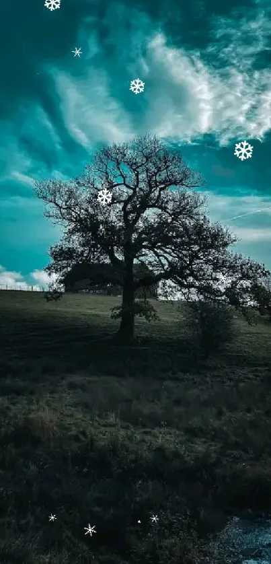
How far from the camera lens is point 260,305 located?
32.4 metres

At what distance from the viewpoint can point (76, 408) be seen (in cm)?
1575

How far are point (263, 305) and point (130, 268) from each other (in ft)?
30.7

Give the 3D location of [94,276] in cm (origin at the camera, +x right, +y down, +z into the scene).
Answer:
(-271, -33, 3186)

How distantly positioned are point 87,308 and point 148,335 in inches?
704

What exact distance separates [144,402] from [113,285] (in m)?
16.3

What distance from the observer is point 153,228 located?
31.7 meters

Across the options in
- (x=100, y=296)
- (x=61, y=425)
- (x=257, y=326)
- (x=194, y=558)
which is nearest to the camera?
(x=194, y=558)

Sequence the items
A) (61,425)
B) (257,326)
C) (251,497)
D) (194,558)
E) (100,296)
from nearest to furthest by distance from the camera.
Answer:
(194,558), (251,497), (61,425), (257,326), (100,296)

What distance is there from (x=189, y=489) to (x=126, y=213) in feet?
82.3

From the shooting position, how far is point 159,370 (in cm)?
2667

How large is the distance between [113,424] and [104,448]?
2811mm

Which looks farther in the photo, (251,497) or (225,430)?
(225,430)

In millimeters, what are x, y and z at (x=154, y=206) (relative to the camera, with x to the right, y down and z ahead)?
(1281, -5101, 32781)

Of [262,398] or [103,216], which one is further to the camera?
[103,216]

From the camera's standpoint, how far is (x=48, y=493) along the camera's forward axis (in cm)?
848

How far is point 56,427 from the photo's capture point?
12.6 m

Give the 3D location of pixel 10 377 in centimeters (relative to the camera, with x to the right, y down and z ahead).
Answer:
(-568, 435, 2189)

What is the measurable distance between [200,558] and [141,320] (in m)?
38.5

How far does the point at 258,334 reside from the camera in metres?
43.2

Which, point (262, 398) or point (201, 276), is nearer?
point (262, 398)

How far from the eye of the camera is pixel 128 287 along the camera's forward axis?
32.9m

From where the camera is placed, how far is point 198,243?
31.8 m
